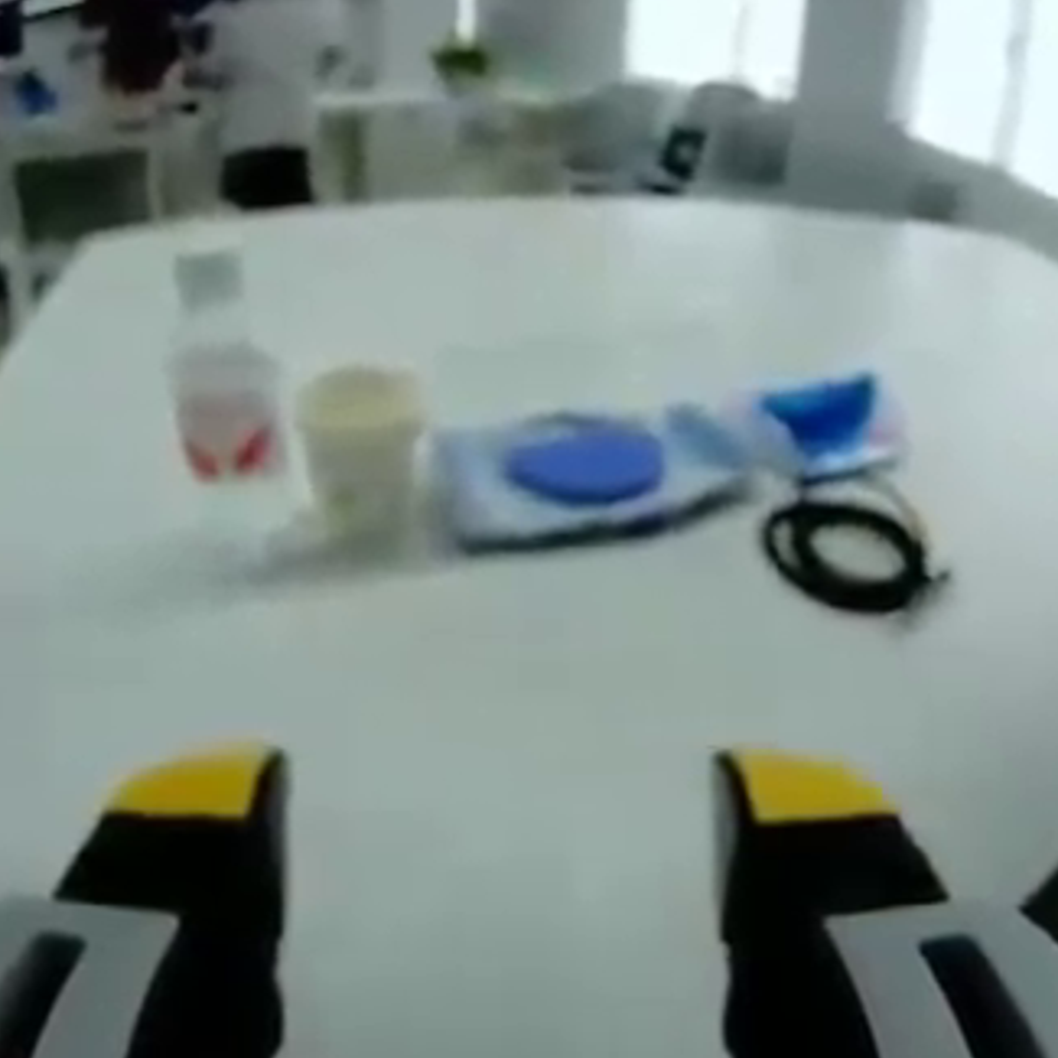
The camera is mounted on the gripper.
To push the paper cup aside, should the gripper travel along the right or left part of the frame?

Left

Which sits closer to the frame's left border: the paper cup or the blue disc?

The paper cup

